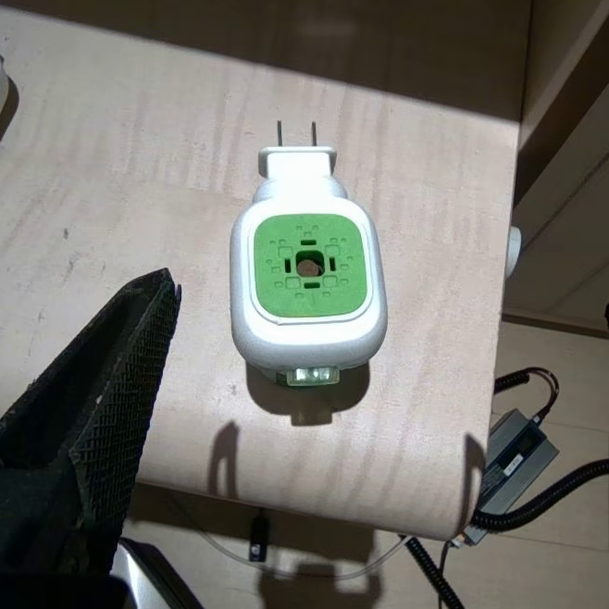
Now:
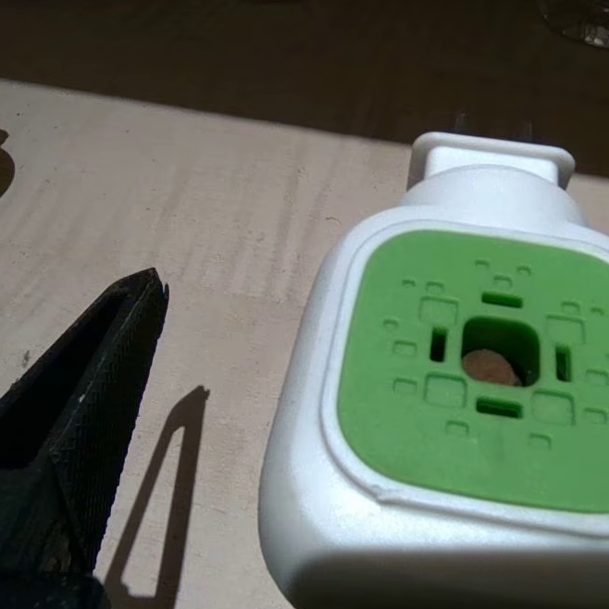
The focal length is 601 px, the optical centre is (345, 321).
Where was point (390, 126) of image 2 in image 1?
[288, 56]
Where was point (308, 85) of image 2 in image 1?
[227, 15]
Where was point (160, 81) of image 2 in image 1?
[112, 9]
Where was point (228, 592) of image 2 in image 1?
[205, 353]
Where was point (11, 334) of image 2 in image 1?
[52, 217]
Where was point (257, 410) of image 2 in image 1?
[211, 261]
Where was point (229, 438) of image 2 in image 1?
[197, 277]
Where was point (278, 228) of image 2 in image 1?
[213, 140]
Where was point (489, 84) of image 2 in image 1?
[360, 17]
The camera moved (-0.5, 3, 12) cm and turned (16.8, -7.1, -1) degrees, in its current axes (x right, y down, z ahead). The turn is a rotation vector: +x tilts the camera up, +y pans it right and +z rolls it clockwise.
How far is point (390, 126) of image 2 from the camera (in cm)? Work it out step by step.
Match in image 1: (288, 56)
Lens distortion: small
With the camera's turn undone = (288, 56) rotated by (-16.8, 7.1, 1) degrees = (367, 248)
Shift in y = 248 - 126 = 122 px
Pixels from centre = 248 - 321 = -73 px
Depth = (focal length * move down - pixels from centre * move ahead) / shift = (601 * 3 - (-73) * 12) / 122 = (1803 - (-876)) / 122 = 2679 / 122 = 22.0 cm
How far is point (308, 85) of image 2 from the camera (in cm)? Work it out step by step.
Match in image 1: (227, 15)
Lens distortion: small
With the camera's turn undone = (227, 15) rotated by (-16.8, 7.1, 1) degrees = (314, 215)
Shift in y = 215 - 85 = 130 px
Pixels from centre = 215 - 321 = -106 px
Depth = (focal length * move down - pixels from centre * move ahead) / shift = (601 * 3 - (-106) * 12) / 130 = (1803 - (-1272)) / 130 = 3075 / 130 = 23.7 cm
